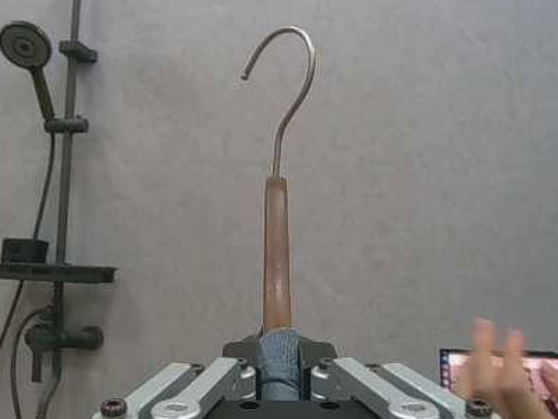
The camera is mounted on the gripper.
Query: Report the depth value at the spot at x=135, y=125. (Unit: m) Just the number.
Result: 1.37
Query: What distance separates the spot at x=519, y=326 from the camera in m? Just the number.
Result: 1.21
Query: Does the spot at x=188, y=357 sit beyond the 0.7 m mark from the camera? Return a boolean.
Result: true
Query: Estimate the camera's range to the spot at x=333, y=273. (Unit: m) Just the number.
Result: 1.27
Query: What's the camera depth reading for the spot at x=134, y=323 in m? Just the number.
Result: 1.32
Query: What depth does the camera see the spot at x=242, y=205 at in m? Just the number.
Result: 1.31
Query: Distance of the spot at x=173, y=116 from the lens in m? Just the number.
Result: 1.36
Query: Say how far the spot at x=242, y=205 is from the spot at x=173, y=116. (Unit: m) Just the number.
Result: 0.29
